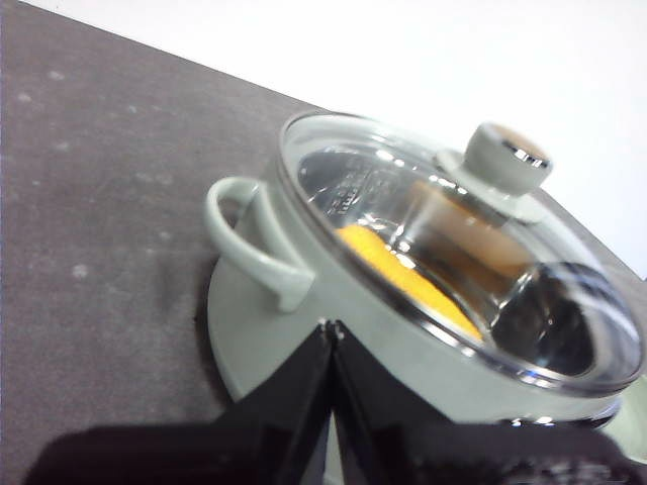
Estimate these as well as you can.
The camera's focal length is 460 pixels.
fingers to the lid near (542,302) forward along the gripper's axis	7.4 inches
the lid left or right of hand	right
